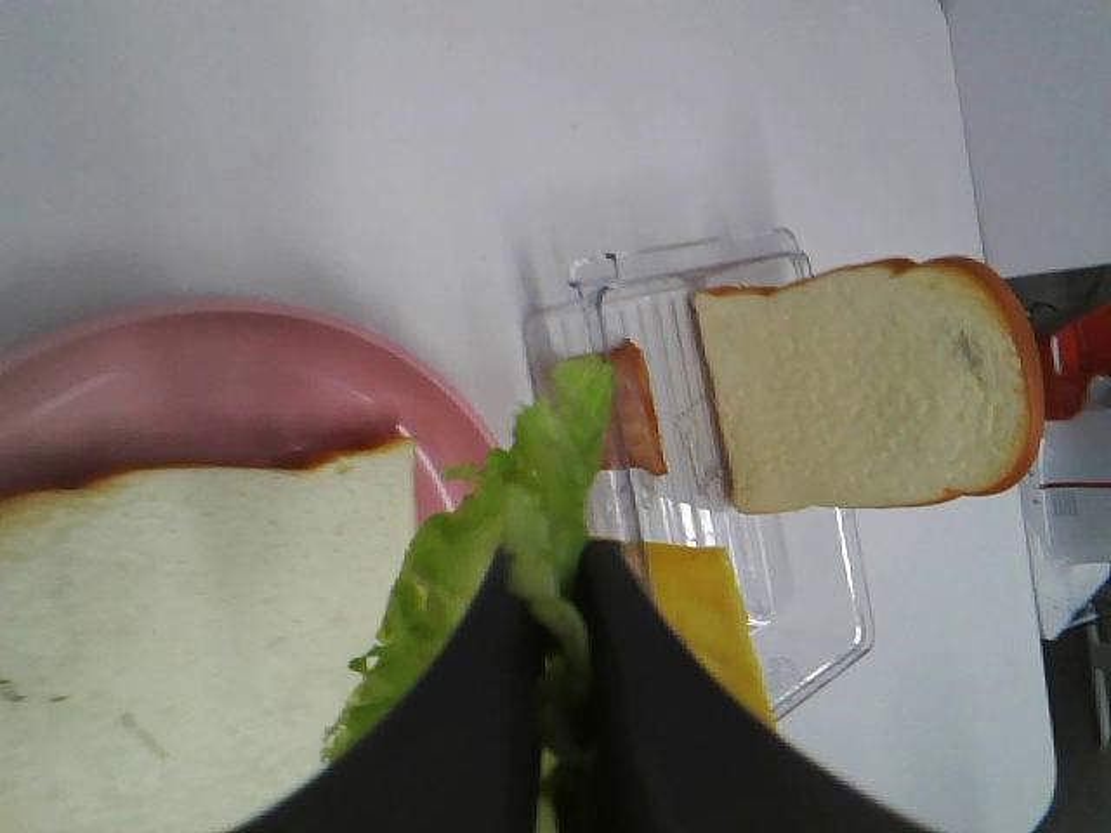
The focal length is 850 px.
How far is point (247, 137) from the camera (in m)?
0.277
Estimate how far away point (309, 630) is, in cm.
24.6
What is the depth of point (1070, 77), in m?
0.543
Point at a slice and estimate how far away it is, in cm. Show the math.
Pixel: (877, 382)
Endpoints: (717, 414), (1037, 359)
Size in the image = √((1037 - 717)² + (414 - 359)²) = 325 px
True size ≈ 13.2 cm
Depth = focal length · true size / size in the image = 850 · 13.2 / 325 = 34.5 cm
